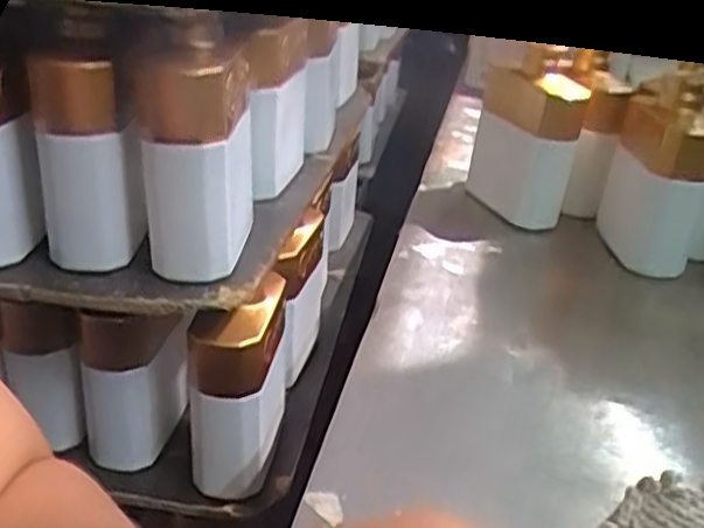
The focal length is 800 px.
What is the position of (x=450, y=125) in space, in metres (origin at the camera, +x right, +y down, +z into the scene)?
(0.101, -0.142, 0.829)

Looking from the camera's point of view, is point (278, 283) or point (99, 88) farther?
point (278, 283)

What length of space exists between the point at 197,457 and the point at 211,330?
0.366ft

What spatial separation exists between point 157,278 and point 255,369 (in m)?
0.093

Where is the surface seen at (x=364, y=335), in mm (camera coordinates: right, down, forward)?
(9, 52, 581)

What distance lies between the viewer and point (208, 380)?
528mm

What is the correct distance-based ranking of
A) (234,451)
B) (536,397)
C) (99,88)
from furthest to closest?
(234,451) > (536,397) > (99,88)

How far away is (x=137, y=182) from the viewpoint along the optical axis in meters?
0.524

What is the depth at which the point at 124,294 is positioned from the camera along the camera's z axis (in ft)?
1.562

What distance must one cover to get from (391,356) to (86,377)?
218mm

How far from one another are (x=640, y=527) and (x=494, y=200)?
64.1 cm

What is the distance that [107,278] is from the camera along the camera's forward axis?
492 mm

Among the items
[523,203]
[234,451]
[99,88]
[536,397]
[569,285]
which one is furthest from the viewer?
[523,203]

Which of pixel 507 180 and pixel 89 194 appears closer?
pixel 89 194

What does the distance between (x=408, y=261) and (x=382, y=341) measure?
0.111m

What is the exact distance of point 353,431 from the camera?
57.0cm

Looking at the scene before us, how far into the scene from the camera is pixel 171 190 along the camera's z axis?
472 millimetres

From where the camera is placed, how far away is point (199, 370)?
1.728 ft

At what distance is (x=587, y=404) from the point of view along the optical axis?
490 millimetres

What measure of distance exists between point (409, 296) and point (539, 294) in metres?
0.107

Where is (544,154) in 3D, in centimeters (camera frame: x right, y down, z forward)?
(13.8, -7.8, 58.0)

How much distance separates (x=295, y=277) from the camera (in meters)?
0.646

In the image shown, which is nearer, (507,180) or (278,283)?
(278,283)
